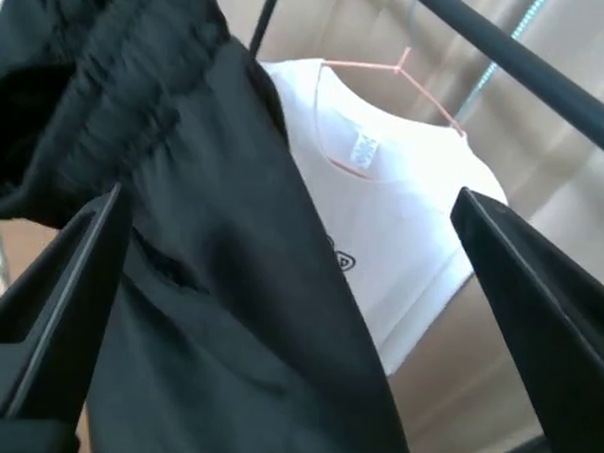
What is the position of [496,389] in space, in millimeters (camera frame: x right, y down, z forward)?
(286, 240, 673)

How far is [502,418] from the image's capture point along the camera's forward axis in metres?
0.669

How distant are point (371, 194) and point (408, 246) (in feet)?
0.346

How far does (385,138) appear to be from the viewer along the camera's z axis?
597 millimetres

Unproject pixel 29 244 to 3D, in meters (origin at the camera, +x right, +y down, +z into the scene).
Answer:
(-0.827, 0.056, 1.253)

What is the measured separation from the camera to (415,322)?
0.702 m

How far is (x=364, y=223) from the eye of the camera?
0.695m

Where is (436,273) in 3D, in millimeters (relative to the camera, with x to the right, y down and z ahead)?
(198, 70, 672)

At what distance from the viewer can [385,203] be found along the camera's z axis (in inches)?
26.18

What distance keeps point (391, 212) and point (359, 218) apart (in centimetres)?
5.1

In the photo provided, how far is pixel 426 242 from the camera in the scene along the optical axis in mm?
682

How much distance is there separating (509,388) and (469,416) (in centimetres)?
9.8

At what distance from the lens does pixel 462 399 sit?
727 millimetres

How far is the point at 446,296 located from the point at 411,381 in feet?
0.849

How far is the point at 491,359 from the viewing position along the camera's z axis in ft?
2.230

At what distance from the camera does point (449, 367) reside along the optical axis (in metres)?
0.756
